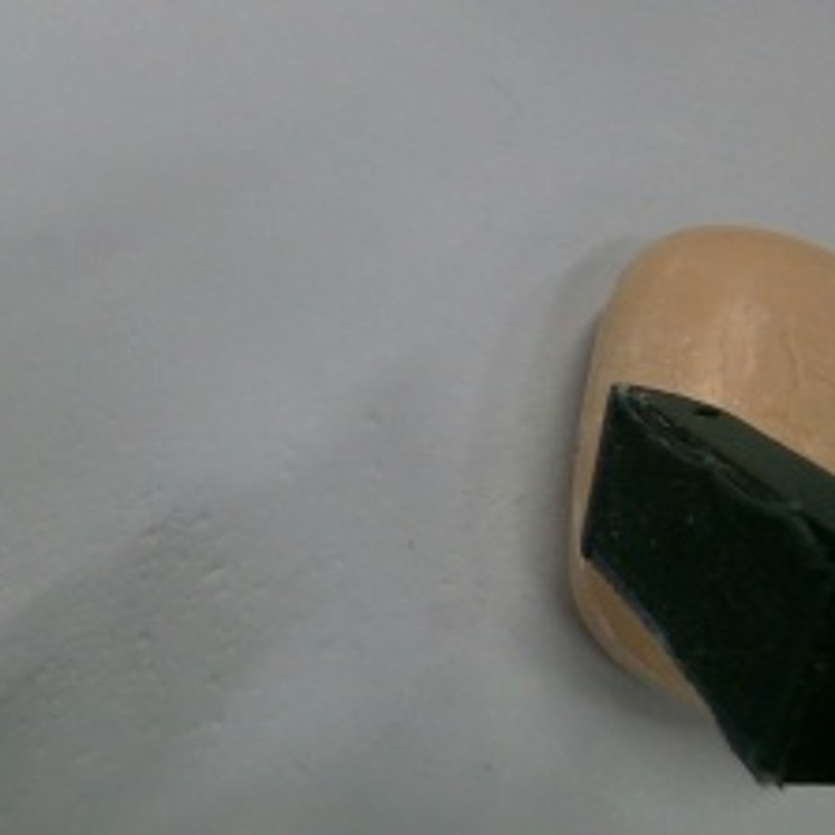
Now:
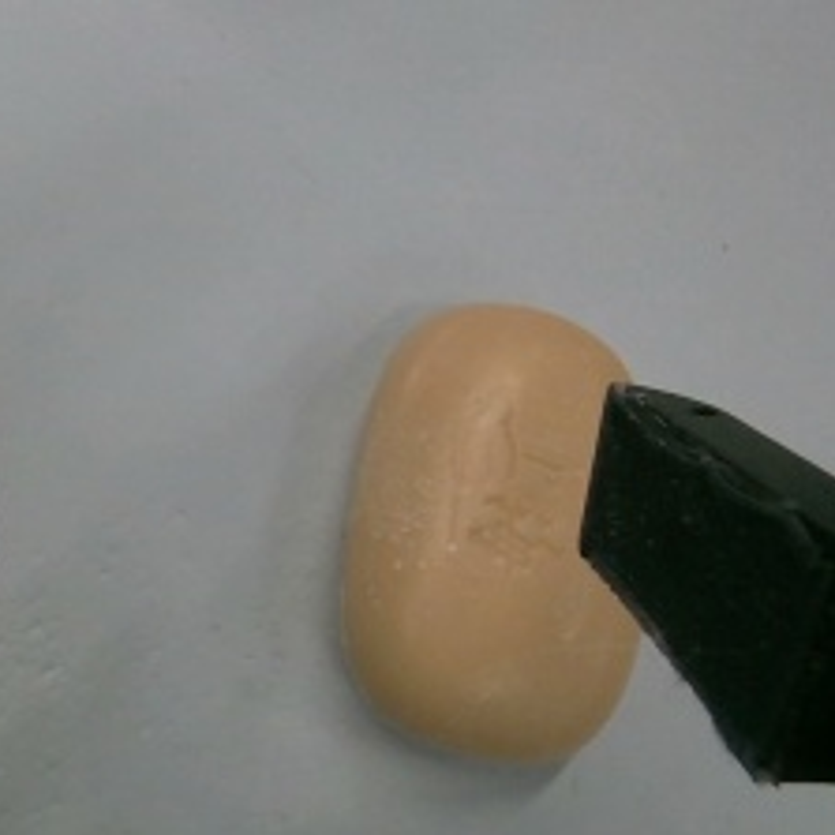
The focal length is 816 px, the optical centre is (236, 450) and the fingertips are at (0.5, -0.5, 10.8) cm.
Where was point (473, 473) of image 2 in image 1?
[748, 383]
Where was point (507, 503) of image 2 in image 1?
[790, 420]
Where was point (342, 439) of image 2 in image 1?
[554, 364]
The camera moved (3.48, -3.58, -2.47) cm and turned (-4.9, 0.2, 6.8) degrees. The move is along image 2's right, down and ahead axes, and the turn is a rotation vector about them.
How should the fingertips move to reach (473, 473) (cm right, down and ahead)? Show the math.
Match in image 1: (748, 383)
Lens distortion: small
Corrected for the turn = (748, 383) rotated by (4.9, -0.2, -6.8) degrees = (735, 251)
Shift in x = 735 - 473 = 262 px
Pixels from centre = 735 - 236 = 499 px
Depth = (focal length × move right - pixels from centre × move ahead) / shift = (816 × 3.48 - 499 × (-2.47)) / 262 = (2839.68 - (-1232.53)) / 262 = 4072.21 / 262 = 15.5 cm
Right of the camera = (x - centre x) × depth / focal length = (473 - 236) × 15.5 / 816 = 4.5 cm
Down from the camera = (y - centre y) × depth / focal length = (473 - 450) × 15.5 / 816 = 0.4 cm
From the fingertips = (right, down, depth) - fingertips = (4.5, 0.4, 15.5) - (0.5, -0.5, 10.8) = (4.0, 0.9, 4.7) cm
Is that point where the fingertips would close? no
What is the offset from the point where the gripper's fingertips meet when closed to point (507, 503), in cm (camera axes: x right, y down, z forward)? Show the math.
Match in image 1: (790, 420)
Lens distortion: small
Corrected for the turn = (790, 420) rotated by (4.9, -0.2, -6.8) degrees = (780, 284)
Shift in x = 780 - 507 = 273 px
Pixels from centre = 780 - 236 = 544 px
Depth = (focal length × move right - pixels from centre × move ahead) / shift = (816 × 3.48 - 544 × (-2.47)) / 273 = (2839.68 - (-1343.68)) / 273 = 4183.36 / 273 = 15.3 cm
Right of the camera = (x - centre x) × depth / focal length = (507 - 236) × 15.3 / 816 = 5.1 cm
Down from the camera = (y - centre y) × depth / focal length = (503 - 450) × 15.3 / 816 = 1.0 cm
From the fingertips = (right, down, depth) - fingertips = (5.1, 1.0, 15.3) - (0.5, -0.5, 10.8) = (4.6, 1.5, 4.5) cm
Is that point where the fingertips would close? no
